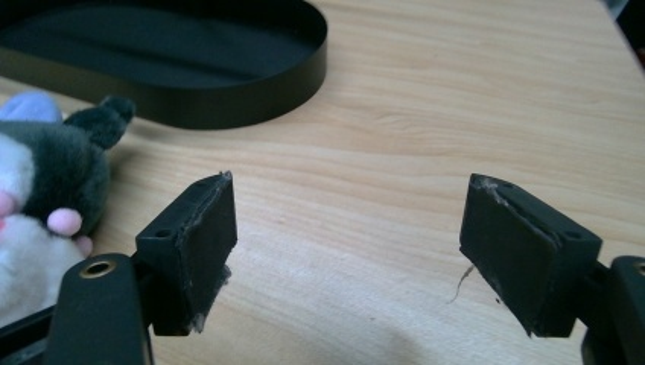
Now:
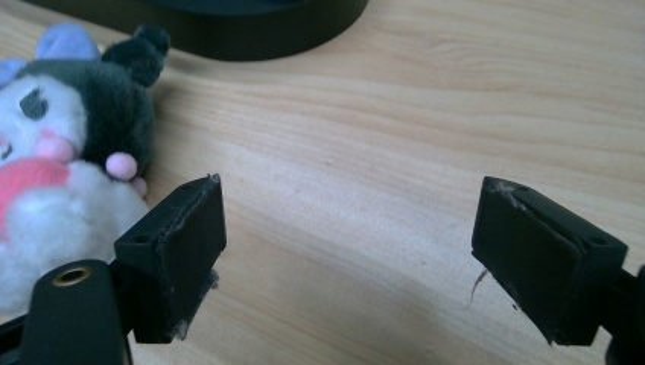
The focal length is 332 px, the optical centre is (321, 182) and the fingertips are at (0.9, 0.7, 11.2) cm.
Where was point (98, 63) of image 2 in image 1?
[57, 125]
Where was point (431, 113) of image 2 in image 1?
[379, 175]
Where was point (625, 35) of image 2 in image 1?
[542, 111]
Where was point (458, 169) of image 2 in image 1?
[405, 225]
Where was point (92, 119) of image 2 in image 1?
[39, 175]
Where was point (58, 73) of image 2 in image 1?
[13, 132]
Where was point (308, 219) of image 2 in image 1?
[256, 277]
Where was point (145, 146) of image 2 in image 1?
[94, 204]
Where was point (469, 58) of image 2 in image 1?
[412, 128]
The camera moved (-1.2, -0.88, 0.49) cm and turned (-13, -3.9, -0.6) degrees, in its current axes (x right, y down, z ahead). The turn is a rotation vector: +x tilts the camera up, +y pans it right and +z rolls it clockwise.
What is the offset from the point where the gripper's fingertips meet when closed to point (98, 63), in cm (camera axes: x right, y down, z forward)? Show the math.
Match in image 1: (57, 125)
Lens distortion: small
Corrected for the turn = (57, 125) rotated by (13, 3.9, 0.6) degrees = (77, 45)
Shift in x = 77 − 98 = -21 px
Pixels from centre = 77 − 321 = -244 px
Depth = (focal length × move right − pixels from centre × move ahead) / shift = (332 × (-1.2) − (-244) × 0.49) / (-21) = (-398.4 − (-119.56)) / (-21) = -278.84 / (-21) = 13.3 cm
Right of the camera ≈ -9.1 cm
Down from the camera ≈ -4.8 cm
From the fingertips = (right, down, depth) − fingertips = (-9.1, -4.8, 13.3) − (0.9, 0.7, 11.2) = (-10.0, -5.5, 2.1) cm
Between the fingers? no
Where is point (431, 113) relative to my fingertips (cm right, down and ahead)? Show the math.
Match in image 1: (379, 175)
Lens distortion: small
Corrected for the turn = (379, 175) rotated by (13, 3.9, 0.6) degrees = (405, 98)
Shift in x = 405 − 431 = -26 px
Pixels from centre = 405 − 321 = 84 px
Depth = (focal length × move right − pixels from centre × move ahead) / shift = (332 × (-1.2) − 84 × 0.49) / (-26) = (-398.4 − 41.16) / (-26) = -439.56 / (-26) = 16.9 cm
Right of the camera = (x − centre x) × depth / focal length = (431 − 321) × 16.9 / 332 = 5.6 cm
Down from the camera = (y − centre y) × depth / focal length = (113 − 182) × 16.9 / 332 = -3.5 cm
From the fingertips = (right, down, depth) − fingertips = (5.6, -3.5, 16.9) − (0.9, 0.7, 11.2) = (4.7, -4.2, 5.7) cm
Between the fingers? no
